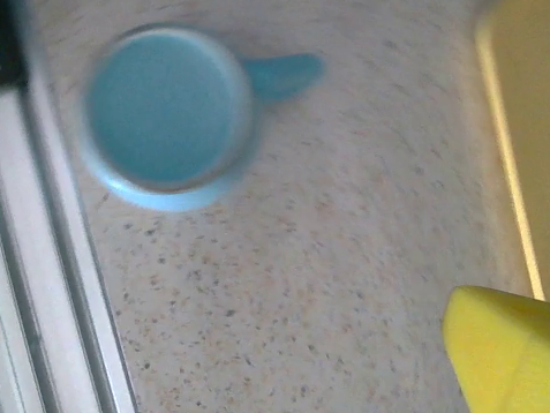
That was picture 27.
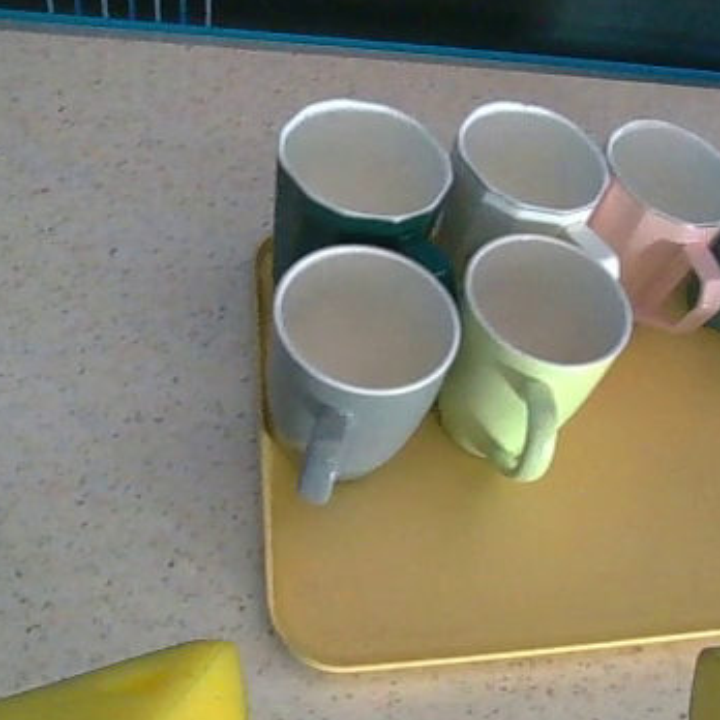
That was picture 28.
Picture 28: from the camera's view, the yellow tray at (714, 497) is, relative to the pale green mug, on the right.
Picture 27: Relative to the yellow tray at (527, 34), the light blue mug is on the left in the image.
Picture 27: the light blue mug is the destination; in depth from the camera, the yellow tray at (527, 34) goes closer
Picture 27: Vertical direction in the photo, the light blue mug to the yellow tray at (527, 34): up.
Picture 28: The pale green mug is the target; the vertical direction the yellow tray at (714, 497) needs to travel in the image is up.
